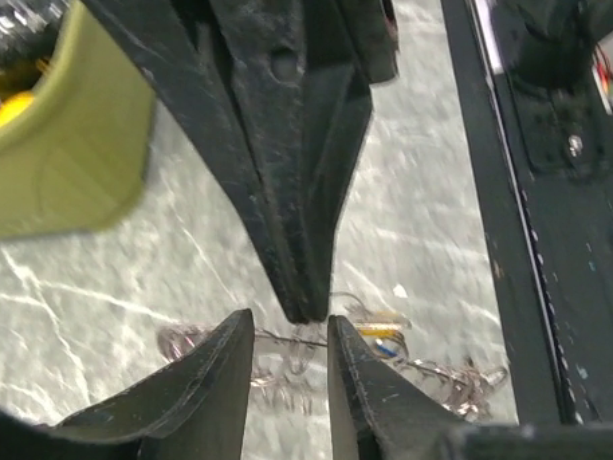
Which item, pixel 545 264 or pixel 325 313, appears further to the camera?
pixel 545 264

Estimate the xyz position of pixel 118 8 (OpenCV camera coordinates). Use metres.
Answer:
(-0.040, -0.047, 0.115)

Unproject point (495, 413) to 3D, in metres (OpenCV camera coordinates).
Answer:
(0.135, 0.131, 0.364)

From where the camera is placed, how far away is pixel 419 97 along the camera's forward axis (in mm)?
507

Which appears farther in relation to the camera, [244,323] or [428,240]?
[428,240]

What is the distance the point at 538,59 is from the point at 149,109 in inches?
14.39

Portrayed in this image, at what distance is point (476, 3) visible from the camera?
1.788 feet

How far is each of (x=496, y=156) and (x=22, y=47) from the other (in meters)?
0.405

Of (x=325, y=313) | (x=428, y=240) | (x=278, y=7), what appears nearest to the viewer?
(x=278, y=7)

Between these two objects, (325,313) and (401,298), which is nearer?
(325,313)

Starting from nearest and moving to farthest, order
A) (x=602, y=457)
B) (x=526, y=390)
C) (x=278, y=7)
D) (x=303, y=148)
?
(x=602, y=457), (x=278, y=7), (x=303, y=148), (x=526, y=390)

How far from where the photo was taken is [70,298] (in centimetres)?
48.4

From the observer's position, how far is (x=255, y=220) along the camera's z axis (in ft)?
0.477

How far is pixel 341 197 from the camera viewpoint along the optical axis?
0.175 metres

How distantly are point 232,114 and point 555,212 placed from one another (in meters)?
0.364

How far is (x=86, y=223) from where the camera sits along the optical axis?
487 mm

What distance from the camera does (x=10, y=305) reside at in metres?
0.494

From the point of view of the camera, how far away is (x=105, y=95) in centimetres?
43.7

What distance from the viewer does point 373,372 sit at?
0.323ft

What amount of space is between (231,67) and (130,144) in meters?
0.380

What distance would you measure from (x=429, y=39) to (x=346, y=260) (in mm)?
254

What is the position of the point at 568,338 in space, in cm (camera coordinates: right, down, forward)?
(19.1, 7.9, 37.6)

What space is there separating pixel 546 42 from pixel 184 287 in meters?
0.361
